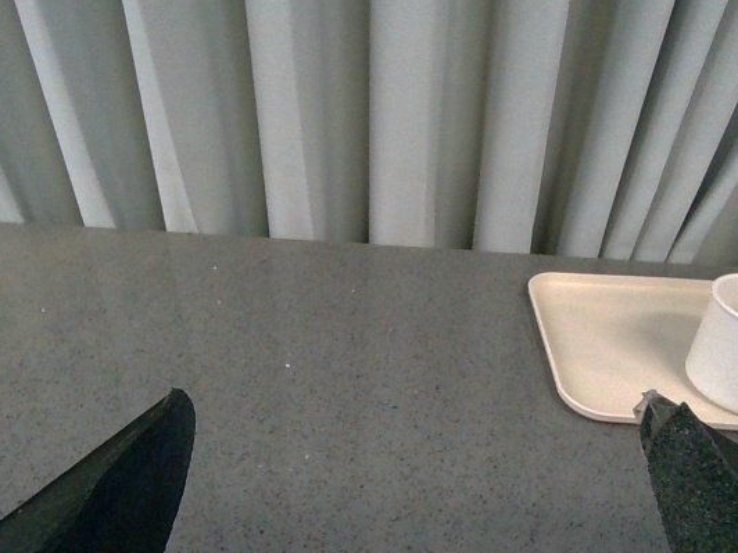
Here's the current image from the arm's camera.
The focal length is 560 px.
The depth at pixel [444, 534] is thirty-four centimetres.
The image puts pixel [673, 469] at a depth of nine centimetres.
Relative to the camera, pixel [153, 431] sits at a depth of eight centimetres.
